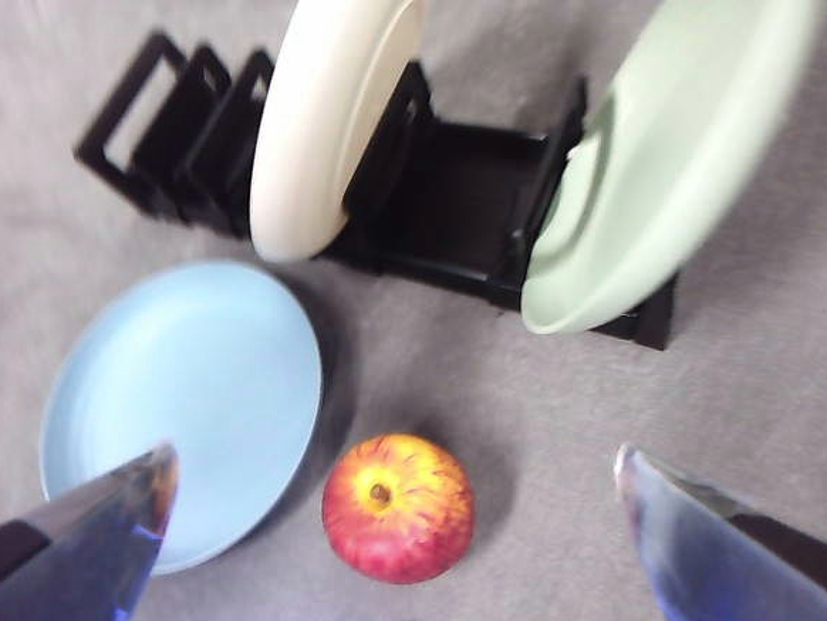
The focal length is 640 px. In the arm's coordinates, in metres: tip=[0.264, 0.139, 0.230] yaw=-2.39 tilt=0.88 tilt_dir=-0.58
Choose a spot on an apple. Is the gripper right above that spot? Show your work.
Apple: at (398, 506)
Spot straight below the gripper: (518, 586)
Error right in the image ≈ -0.046 m
Error up in the image ≈ 0.028 m
Image right, in the arm's axes = (cos(yaw), sin(yaw)) = (cos(-2.39), sin(-2.39)) = (-0.731, -0.683)
Image up, in the arm's axes = (-sin(yaw), cos(yaw)) = (0.683, -0.731)
Move = error right × image right + error up × image up = -0.046 × (-0.731, -0.683) + 0.028 × (0.683, -0.731) = (0.053, 0.011) m
Target = tip + move = (0.264, 0.139) + (0.053, 0.011) = (0.317, 0.150) m
Distance to move = √(0.053² + 0.011²) = 0.054 m
Lined up (within 0.02 m)? 0.054 ≥ 0.02, so no
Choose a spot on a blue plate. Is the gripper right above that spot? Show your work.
Blue plate: at (179, 405)
Spot straight below the gripper: (518, 586)
Error right in the image ≈ -0.214 m
Error up in the image ≈ 0.117 m
Image right, in the arm's axes = (cos(yaw), sin(yaw)) = (cos(-2.39), sin(-2.39)) = (-0.731, -0.683)
Image up, in the arm's axes = (-sin(yaw), cos(yaw)) = (0.683, -0.731)
Move = error right × image right + error up × image up = -0.214 × (-0.731, -0.683) + 0.117 × (0.683, -0.731) = (0.236, 0.061) m
Target = tip + move = (0.264, 0.139) + (0.236, 0.061) = (0.500, 0.200) m
Distance to move = √(0.236² + 0.061²) = 0.244 m
Lined up (within 0.02 m)? 0.244 ≥ 0.02, so no
